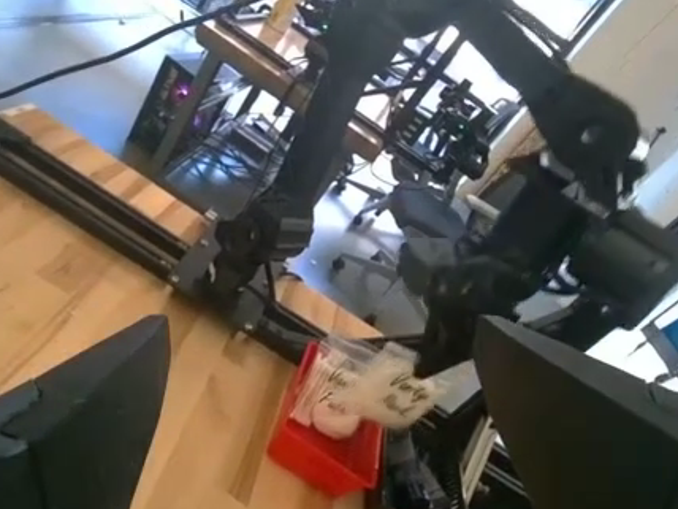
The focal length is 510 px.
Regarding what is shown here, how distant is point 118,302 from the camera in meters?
0.57

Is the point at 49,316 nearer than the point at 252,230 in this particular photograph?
Yes

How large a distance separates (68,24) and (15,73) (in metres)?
1.01

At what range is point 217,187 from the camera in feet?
7.63

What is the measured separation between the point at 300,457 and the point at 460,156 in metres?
1.60

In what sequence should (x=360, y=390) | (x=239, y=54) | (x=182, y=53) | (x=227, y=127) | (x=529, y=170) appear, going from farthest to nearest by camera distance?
1. (x=227, y=127)
2. (x=182, y=53)
3. (x=239, y=54)
4. (x=360, y=390)
5. (x=529, y=170)

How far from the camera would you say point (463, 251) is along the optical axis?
45.8 centimetres

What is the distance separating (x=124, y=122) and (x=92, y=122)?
0.667 feet

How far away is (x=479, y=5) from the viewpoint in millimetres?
445

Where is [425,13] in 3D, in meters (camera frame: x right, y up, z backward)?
(0.078, 0.219, -0.473)

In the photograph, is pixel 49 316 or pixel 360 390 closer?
pixel 49 316

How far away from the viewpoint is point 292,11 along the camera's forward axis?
83.47 inches

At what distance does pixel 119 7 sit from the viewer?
12.981 ft

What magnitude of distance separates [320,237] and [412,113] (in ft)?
3.40

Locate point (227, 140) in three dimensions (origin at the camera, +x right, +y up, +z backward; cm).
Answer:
(-60.6, 61.6, -272.0)

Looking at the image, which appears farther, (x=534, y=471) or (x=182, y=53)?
(x=182, y=53)

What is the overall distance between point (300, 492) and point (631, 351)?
14.358 ft

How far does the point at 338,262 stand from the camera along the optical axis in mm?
2835

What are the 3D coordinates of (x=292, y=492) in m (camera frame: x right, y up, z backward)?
(-0.048, -0.242, -0.522)

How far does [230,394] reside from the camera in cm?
56.9

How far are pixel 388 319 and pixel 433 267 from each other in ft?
7.42

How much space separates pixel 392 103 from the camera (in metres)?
2.14

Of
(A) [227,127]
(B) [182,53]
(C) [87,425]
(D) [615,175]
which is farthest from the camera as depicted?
(A) [227,127]
